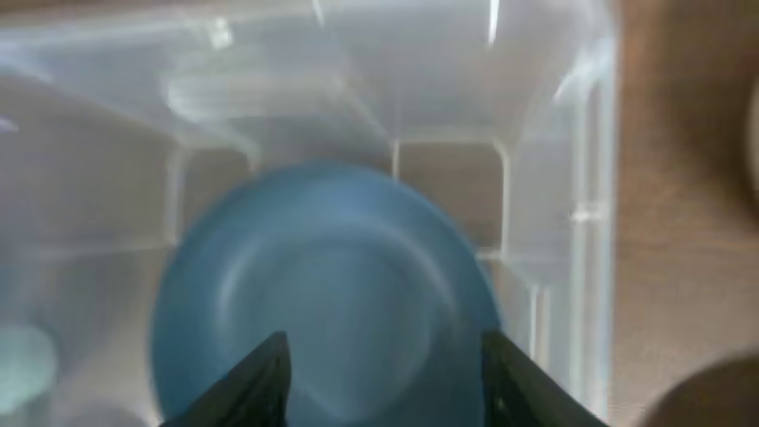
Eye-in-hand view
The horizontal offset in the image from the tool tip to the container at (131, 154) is 201 millimeters left.
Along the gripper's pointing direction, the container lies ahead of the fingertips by 229 millimeters.
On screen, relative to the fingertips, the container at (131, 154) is higher.
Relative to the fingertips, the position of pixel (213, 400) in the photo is lower.
